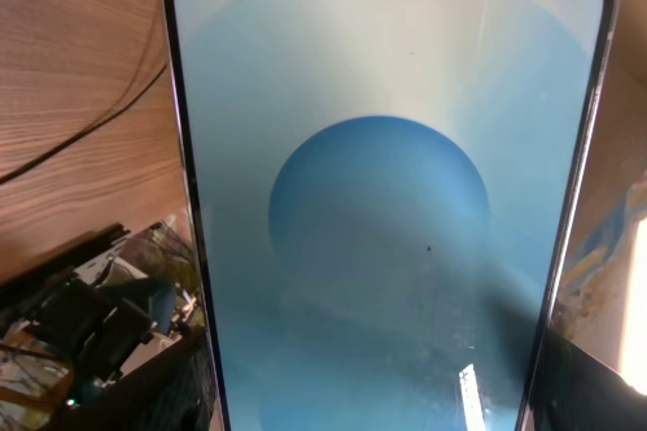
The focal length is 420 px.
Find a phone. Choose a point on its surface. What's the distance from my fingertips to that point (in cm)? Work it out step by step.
Where the fingertips would meet: pixel (369, 347), depth ~ 9.5 cm
Phone: pixel (387, 86), depth ~ 7.0 cm
Forward = object depth - fingertip depth = 7.0 - 9.5 = -2.5 cm
Right of the fingertips ~ 0.3 cm
Down from the fingertips ~ -5.3 cm
Total distance = sqrt(forward**2 + right**2 + down**2) = sqrt((-2.5)**2 + 0.3**2 + (-5.3)**2) = 5.9 cm
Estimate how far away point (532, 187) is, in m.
0.075
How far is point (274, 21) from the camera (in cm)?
6.8
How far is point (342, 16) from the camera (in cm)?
6.7
